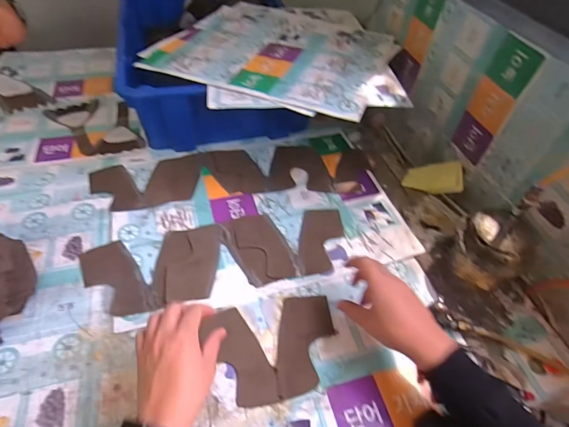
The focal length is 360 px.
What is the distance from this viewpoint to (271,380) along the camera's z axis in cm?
48.6

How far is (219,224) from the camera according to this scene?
2.146ft

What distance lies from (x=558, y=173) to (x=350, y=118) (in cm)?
31.6

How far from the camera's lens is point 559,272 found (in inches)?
20.58

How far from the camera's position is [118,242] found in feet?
2.016

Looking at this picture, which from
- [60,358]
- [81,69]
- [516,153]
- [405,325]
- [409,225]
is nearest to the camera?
[405,325]

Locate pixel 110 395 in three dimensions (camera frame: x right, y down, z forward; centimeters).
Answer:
(-22.8, 23.9, 46.6)

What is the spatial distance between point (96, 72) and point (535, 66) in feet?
3.312

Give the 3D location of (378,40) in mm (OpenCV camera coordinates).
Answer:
(215, -396, 816)

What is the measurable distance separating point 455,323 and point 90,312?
1.795 feet

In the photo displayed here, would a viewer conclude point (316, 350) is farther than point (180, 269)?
No

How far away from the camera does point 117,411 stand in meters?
0.456

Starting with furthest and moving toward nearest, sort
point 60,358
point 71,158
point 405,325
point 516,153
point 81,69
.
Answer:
point 81,69, point 71,158, point 516,153, point 60,358, point 405,325

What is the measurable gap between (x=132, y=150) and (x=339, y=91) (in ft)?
1.501

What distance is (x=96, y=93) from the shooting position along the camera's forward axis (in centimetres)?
92.6

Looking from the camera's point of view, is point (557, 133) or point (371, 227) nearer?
point (557, 133)

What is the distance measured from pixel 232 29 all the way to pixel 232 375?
755 mm

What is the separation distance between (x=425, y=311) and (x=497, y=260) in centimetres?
15.3

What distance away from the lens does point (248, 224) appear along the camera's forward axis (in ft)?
2.155

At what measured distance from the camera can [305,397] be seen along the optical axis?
1.563 ft

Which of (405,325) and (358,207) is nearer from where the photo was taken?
(405,325)

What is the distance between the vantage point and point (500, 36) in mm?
575

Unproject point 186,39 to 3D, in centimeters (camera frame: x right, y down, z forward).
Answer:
(-22.4, -39.8, 81.2)
